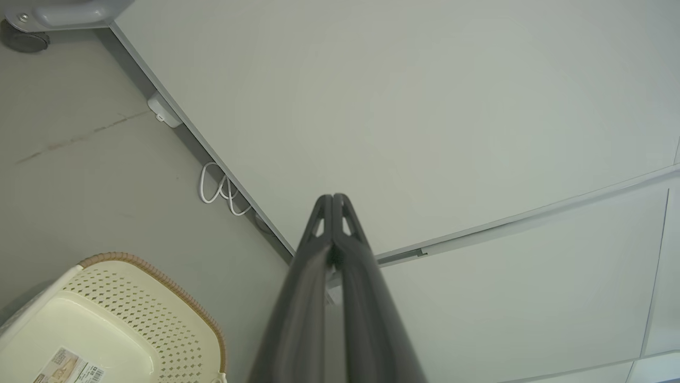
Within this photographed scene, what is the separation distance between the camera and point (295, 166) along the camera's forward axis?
748 millimetres

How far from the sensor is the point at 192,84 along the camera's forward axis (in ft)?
2.082

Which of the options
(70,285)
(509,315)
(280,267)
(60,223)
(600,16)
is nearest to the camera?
(70,285)

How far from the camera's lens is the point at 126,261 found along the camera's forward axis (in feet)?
1.200

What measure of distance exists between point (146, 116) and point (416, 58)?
68.9cm

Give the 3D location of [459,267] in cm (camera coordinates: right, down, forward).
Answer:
(43.5, 30.7, 94.1)

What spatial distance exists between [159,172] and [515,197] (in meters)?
0.991

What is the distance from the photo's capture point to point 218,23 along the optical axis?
56.1cm

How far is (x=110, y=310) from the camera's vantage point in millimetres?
419

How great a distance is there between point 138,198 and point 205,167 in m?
0.240

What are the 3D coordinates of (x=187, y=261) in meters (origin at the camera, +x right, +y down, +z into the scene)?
(-0.371, 0.192, 0.623)

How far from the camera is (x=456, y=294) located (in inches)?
40.23

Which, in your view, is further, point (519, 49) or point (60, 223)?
point (519, 49)

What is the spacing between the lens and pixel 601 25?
0.525m

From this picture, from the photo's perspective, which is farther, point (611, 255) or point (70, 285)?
point (611, 255)

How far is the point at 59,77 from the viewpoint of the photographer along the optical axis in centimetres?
49.2

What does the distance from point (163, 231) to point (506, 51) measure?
881mm

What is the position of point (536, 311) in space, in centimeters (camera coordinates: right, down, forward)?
(82.1, 53.6, 105.1)

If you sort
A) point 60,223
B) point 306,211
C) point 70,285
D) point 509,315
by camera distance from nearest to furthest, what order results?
point 70,285 < point 60,223 < point 306,211 < point 509,315

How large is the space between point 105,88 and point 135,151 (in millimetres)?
161

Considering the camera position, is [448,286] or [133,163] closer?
[133,163]

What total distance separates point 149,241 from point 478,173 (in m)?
0.846

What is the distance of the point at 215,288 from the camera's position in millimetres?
667
